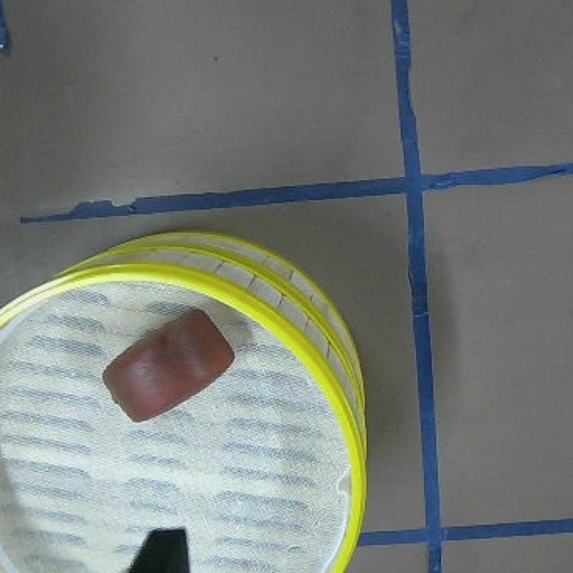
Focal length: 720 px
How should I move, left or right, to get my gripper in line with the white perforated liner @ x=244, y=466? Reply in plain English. Relative to the gripper, the white perforated liner @ x=244, y=466 is on the left.
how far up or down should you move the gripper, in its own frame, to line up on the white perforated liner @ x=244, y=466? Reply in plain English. The gripper's vertical error to the white perforated liner @ x=244, y=466, expressed in its own frame, is 7.0 cm down.
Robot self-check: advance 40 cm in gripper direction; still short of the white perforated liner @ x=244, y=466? No.
